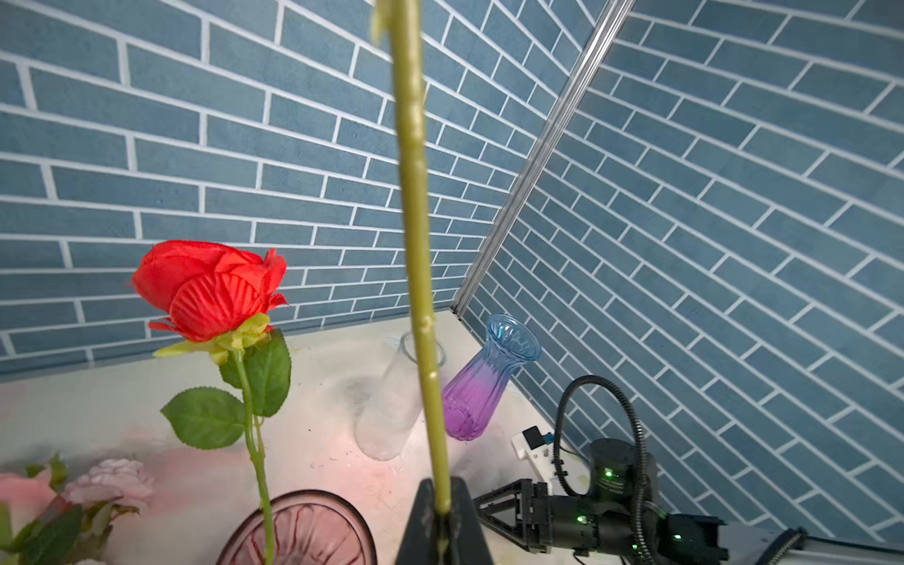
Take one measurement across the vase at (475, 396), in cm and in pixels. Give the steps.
Real span ≈ 23.3 cm
Edges: (450, 436), (522, 324)
Span in the image = √((522 − 450)² + (436 − 324)²) = 133 px
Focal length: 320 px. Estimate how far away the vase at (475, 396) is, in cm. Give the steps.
Depth = focal length × real span ÷ span in the image = 320 × 23.3 ÷ 133 = 56.1 cm
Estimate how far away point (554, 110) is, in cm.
69.5
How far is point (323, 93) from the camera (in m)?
0.414
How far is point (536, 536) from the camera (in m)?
0.385
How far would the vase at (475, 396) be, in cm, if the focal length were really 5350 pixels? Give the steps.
Depth = focal length × real span ÷ span in the image = 5350 × 23.3 ÷ 133 = 937.3 cm
